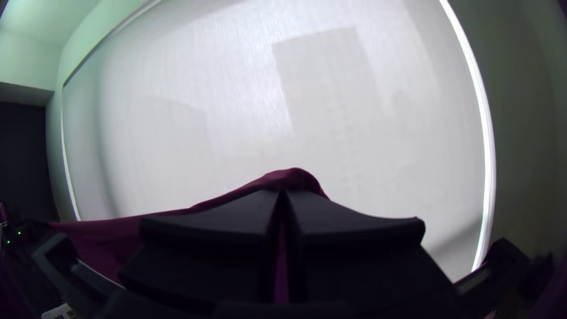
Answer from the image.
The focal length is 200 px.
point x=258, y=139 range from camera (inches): 19.7
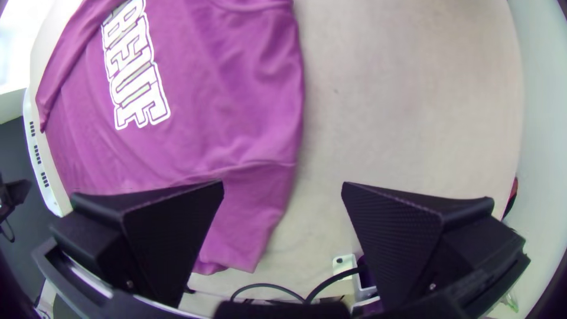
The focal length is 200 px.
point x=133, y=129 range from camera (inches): 7.4
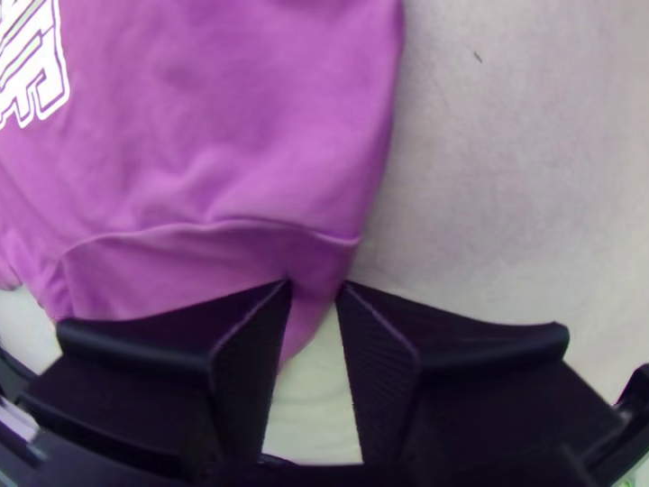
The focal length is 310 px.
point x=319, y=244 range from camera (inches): 3.8
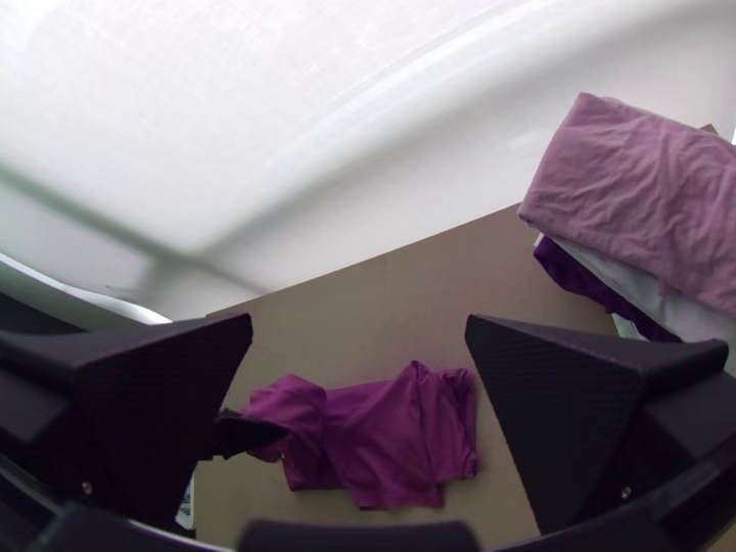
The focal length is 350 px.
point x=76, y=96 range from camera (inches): 12.7
